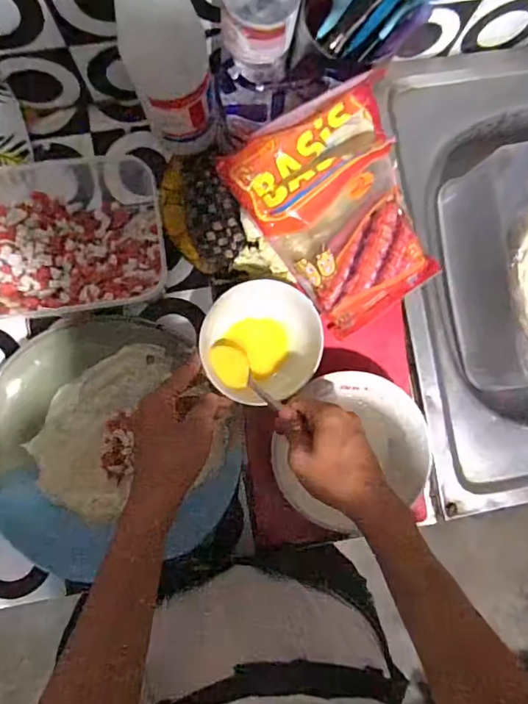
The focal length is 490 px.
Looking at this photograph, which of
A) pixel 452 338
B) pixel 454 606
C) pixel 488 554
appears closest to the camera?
pixel 454 606

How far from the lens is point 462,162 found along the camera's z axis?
60.4 cm

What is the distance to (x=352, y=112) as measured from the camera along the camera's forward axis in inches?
16.88

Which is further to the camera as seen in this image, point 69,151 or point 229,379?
point 69,151

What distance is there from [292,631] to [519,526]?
46.71 inches

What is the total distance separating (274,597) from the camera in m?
0.43

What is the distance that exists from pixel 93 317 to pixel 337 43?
336 mm

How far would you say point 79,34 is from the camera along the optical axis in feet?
1.39

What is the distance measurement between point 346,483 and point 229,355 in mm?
175

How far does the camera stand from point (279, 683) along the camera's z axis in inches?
13.96

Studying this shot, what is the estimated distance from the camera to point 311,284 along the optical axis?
0.48 m

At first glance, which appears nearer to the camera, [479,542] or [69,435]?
[69,435]

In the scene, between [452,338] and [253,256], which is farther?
[452,338]

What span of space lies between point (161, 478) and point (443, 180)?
0.51 m

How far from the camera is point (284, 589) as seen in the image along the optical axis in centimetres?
43.0

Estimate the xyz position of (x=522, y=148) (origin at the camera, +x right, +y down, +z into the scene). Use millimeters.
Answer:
(259, -204, 486)

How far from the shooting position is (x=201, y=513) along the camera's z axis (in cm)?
48.5

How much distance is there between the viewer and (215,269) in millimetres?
518

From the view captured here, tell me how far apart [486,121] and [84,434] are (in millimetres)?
569

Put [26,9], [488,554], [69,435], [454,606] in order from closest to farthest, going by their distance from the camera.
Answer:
[454,606] → [26,9] → [69,435] → [488,554]

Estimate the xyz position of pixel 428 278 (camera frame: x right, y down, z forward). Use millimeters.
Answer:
(174, -78, 515)

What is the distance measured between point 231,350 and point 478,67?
0.43 meters

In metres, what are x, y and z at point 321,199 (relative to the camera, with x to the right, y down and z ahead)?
(0.052, -0.137, 0.434)
